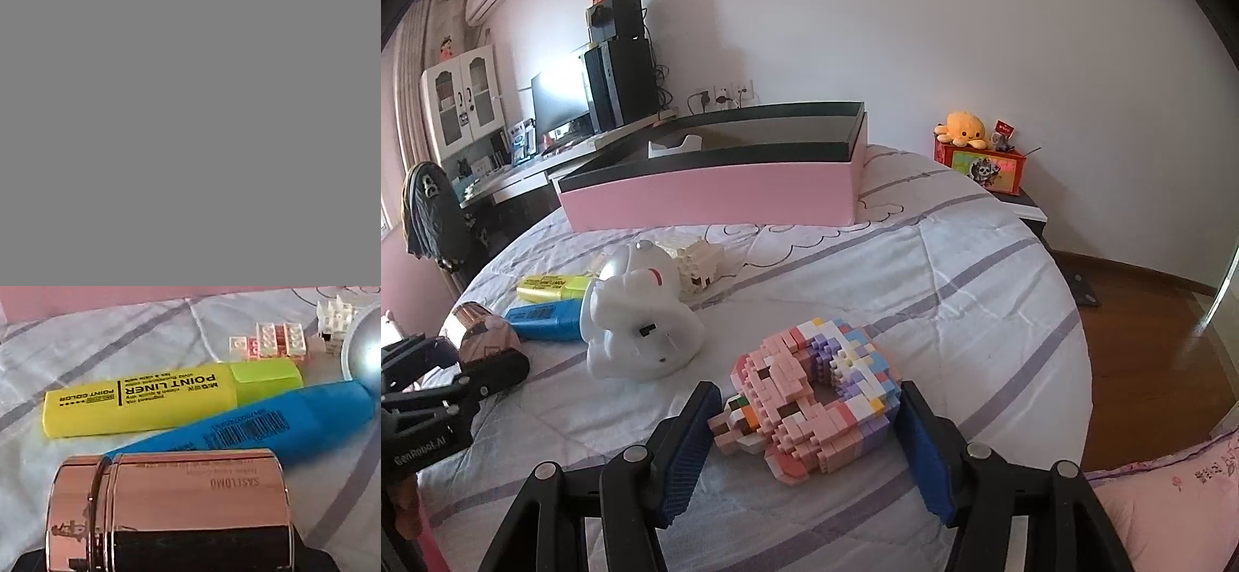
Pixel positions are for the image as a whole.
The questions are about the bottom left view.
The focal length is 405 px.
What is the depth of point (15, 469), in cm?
14.1
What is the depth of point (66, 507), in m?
0.09
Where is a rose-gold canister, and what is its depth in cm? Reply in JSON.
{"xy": [171, 538], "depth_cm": 8.1}
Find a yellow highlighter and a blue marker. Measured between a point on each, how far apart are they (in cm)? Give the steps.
Yellow highlighter: at (168, 397), depth ≈ 15.0 cm
Blue marker: at (247, 427), depth ≈ 13.3 cm
Offset across the image ≈ 2.8 cm
Depth offset = 15.0 − 13.3 = 1.7 cm
Total distance = √(offset across the image² + depth offset²) = √(2.8² + 1.7²) = 3.3 cm
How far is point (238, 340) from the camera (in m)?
0.17
